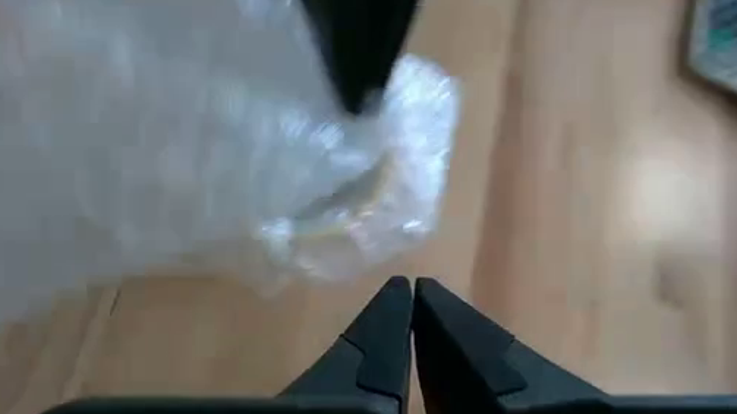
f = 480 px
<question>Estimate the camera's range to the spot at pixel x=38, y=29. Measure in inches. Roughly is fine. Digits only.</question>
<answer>9</answer>
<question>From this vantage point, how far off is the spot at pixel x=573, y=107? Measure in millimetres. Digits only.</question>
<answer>308</answer>
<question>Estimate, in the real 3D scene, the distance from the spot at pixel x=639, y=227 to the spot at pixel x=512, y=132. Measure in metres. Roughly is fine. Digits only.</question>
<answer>0.10</answer>
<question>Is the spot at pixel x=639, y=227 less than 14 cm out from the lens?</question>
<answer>No.</answer>
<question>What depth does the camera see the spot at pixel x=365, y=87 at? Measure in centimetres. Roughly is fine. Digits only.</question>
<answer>13</answer>
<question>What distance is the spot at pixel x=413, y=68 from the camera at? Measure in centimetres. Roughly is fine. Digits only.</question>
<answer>28</answer>
